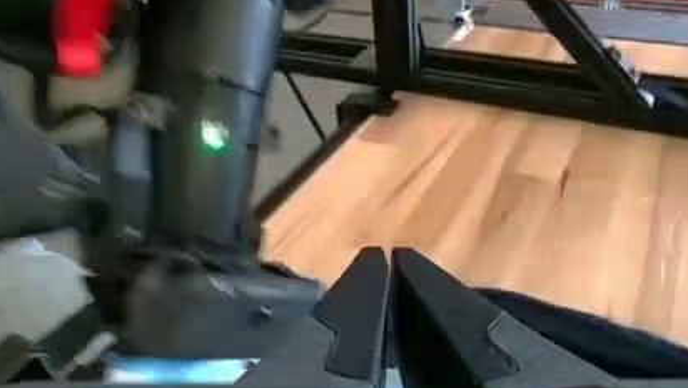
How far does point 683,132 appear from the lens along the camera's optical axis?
1.454 feet

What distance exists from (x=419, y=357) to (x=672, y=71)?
1.778 feet

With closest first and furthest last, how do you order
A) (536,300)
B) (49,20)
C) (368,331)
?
1. (368,331)
2. (49,20)
3. (536,300)

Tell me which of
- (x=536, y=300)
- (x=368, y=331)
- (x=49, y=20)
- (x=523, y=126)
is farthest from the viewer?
(x=523, y=126)

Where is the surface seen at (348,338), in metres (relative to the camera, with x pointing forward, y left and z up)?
(0.068, 0.000, -0.018)

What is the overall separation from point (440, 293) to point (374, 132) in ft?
1.408

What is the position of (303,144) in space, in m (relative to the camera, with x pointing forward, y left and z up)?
(0.501, 0.038, 0.046)

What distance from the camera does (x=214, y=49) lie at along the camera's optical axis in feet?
0.642

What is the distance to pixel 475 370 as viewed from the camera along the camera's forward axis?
6.1 centimetres

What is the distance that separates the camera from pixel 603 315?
0.314 meters

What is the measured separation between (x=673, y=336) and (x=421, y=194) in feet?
0.626

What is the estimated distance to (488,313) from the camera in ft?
0.246

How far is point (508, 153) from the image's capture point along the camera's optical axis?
454 mm

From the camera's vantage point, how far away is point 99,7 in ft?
0.592

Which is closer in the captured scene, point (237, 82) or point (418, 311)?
point (418, 311)

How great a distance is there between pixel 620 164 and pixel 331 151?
238 mm

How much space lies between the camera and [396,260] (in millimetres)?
98

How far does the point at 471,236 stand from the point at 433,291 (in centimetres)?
30.7

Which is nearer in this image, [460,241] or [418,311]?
[418,311]

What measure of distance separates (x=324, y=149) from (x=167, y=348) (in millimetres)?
354

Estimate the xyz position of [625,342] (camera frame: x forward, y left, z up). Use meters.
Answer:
(0.288, -0.150, -0.078)

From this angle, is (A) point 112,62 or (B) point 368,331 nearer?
(B) point 368,331

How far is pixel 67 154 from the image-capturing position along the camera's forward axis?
186mm
